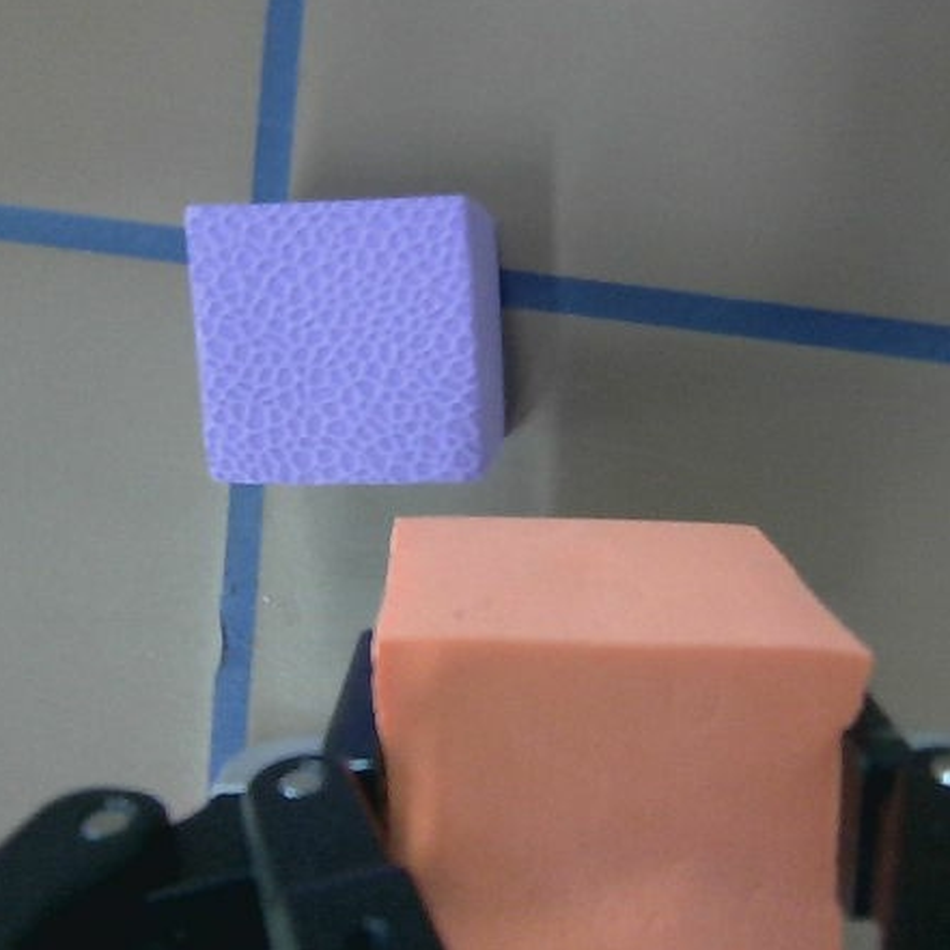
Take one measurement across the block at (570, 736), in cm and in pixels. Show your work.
Actual size: about 5.6 cm
Endpoints: (381, 734), (840, 741)
Apparent size = sqrt((840 - 381)^2 + (741 - 734)^2) = 459 px
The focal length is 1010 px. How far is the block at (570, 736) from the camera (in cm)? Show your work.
Distance = focal length * actual size / apparent size = 1010 * 5.6 / 459 = 12.3 cm
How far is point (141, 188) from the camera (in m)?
0.262
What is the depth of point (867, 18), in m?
0.241
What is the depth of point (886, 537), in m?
0.260
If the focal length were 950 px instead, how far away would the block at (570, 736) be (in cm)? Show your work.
Distance = focal length * actual size / apparent size = 950 * 5.6 / 459 = 11.6 cm
